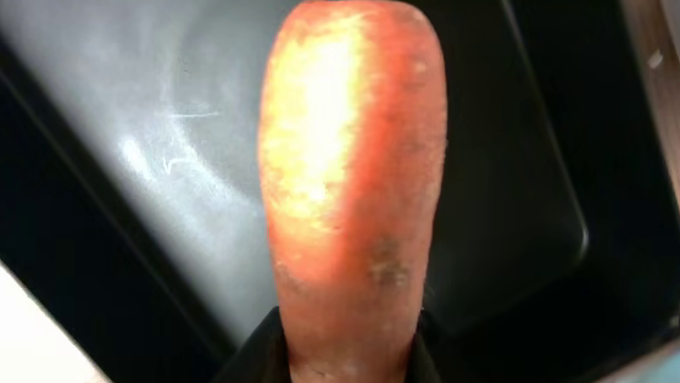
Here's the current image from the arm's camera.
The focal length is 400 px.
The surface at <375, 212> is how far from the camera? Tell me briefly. The camera is 6.2 centimetres from the surface at <375, 212>.
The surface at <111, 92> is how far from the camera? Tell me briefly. The camera is 13.8 centimetres from the surface at <111, 92>.
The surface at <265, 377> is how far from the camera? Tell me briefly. The camera is 6.2 centimetres from the surface at <265, 377>.
